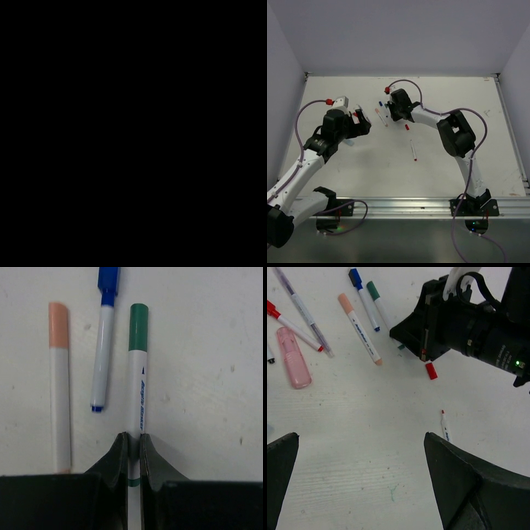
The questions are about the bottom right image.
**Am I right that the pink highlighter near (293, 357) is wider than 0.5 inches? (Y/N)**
Y

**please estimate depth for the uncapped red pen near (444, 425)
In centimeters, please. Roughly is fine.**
39 centimeters

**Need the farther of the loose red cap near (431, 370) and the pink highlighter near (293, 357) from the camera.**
the loose red cap

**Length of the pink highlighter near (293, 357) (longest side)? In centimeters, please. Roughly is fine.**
9 centimeters

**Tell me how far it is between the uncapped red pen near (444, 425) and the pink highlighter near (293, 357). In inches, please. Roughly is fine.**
11 inches

